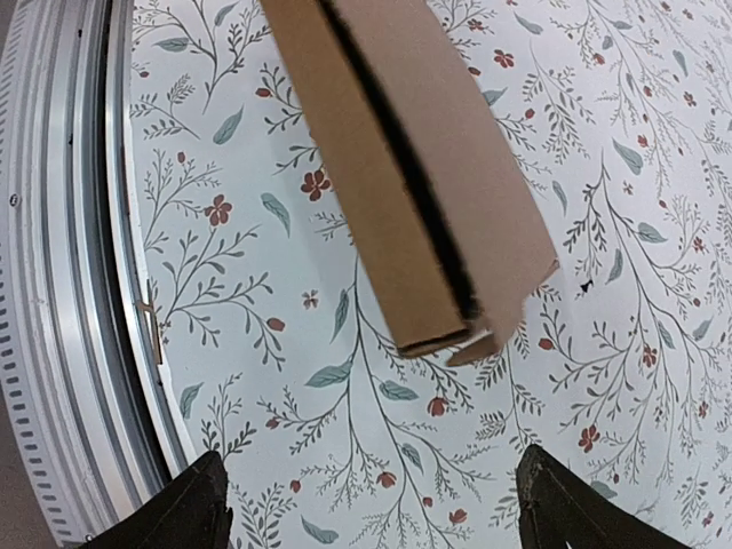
### The ribbed metal rail @ (x=70, y=286) is how far from the camera? Report lengths in metres. Answer in JSON.
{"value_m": 0.223}

### Which way must you shift to be aligned with the ribbed metal rail @ (x=70, y=286): left or right? Answer in JSON.
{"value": "left"}

